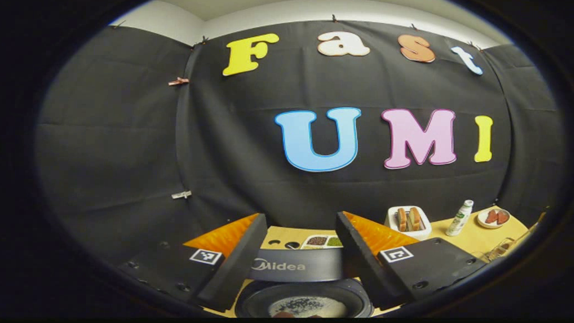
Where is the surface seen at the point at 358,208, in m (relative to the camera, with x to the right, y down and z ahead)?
(0.310, 0.243, 0.710)

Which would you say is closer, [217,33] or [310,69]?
[310,69]

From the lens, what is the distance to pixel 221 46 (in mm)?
731

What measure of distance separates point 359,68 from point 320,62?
0.17 metres

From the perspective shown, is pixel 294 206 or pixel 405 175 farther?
pixel 294 206

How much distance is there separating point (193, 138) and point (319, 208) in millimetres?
737

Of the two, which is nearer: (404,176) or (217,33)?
(404,176)

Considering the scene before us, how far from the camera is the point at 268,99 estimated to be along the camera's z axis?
0.71 metres

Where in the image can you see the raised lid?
(299, 266)

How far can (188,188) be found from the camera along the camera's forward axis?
2.788 feet

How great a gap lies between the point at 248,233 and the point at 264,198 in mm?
707

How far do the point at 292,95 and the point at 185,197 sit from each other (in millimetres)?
786

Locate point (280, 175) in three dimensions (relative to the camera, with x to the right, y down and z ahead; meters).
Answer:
(-0.029, 0.068, 0.767)

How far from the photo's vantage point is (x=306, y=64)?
0.64 metres

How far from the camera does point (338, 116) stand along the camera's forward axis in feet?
2.15

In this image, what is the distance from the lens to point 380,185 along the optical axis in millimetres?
667

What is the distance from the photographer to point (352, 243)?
0.10 meters

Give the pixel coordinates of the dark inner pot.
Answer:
(304, 303)

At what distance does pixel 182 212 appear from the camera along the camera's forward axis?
0.79m
